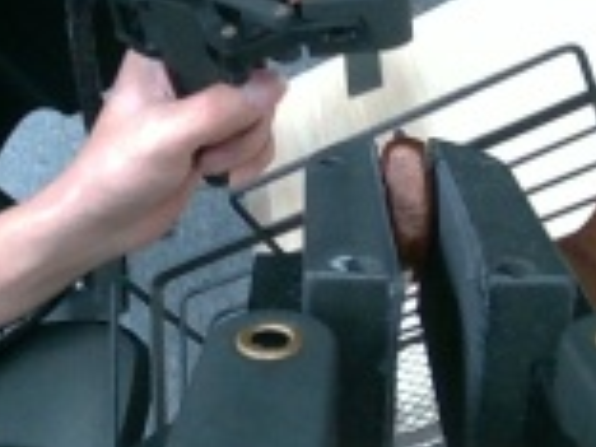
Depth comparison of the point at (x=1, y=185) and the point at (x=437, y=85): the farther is the point at (x=1, y=185).
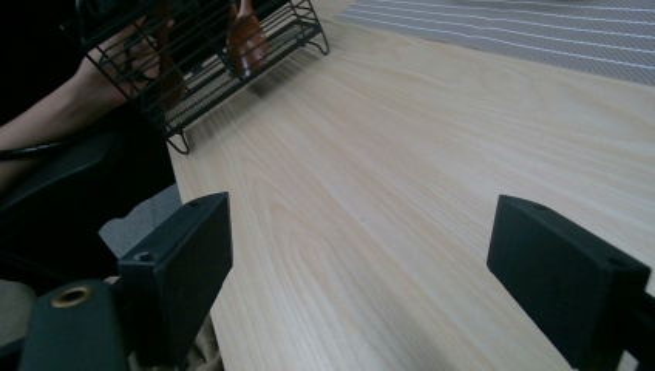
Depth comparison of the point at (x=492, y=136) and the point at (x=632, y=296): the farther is the point at (x=492, y=136).
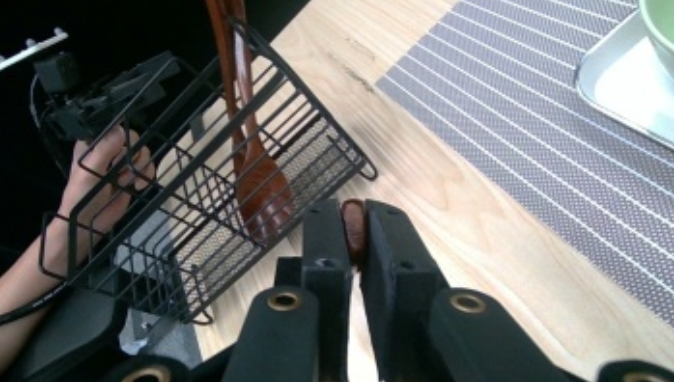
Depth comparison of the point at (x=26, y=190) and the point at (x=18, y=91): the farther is the point at (x=26, y=190).
